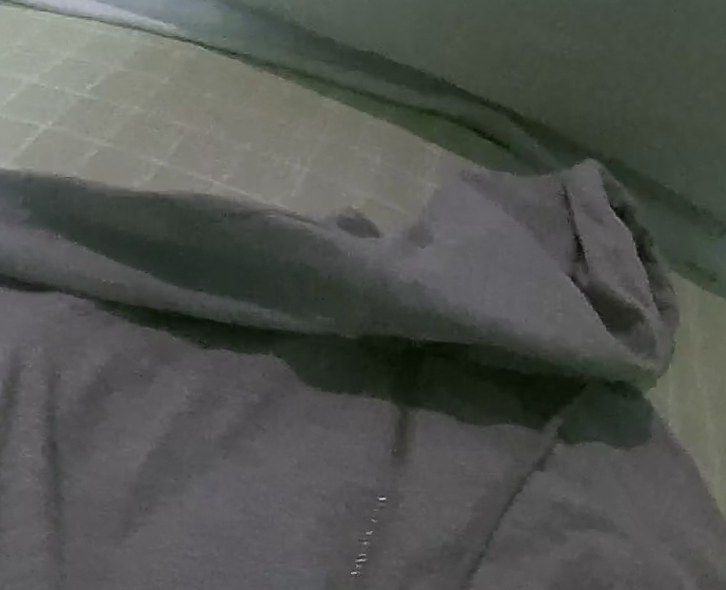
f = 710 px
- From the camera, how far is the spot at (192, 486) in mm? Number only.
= 238
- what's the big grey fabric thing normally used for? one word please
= wearing
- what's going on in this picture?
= a grey garment is lying rumpled on a pale surface with a grid pattern, with something dark green curving behind it.
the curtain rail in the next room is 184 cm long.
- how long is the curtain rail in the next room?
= the curtain rail is 184 cm long.
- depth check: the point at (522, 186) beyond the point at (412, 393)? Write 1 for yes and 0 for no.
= 1
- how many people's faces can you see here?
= none at all
